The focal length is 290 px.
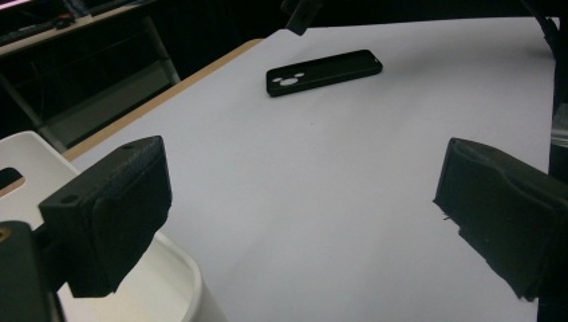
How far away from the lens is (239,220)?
9.77 inches

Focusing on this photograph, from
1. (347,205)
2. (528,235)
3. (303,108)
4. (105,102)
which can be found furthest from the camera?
(105,102)

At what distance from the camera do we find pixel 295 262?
20.6 centimetres

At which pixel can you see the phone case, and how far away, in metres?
[323, 71], 0.445 metres

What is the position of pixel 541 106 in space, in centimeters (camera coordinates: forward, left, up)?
(27.7, -24.8, 5.2)

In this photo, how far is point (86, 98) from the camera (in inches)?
63.16

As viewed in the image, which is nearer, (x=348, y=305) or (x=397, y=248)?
(x=348, y=305)

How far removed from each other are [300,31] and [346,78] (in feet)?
0.300

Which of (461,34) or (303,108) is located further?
(461,34)

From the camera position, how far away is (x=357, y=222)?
22.1cm

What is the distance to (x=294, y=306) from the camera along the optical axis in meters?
0.182

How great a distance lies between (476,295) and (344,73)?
0.328 meters

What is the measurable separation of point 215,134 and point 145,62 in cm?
172.5

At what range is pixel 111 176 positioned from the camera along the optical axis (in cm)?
6.8

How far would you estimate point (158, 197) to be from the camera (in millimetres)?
85

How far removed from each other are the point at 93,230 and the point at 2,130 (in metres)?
1.781

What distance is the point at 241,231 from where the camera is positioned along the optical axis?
23.9 centimetres

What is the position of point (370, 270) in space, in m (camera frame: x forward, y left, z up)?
(0.189, -0.057, -0.071)
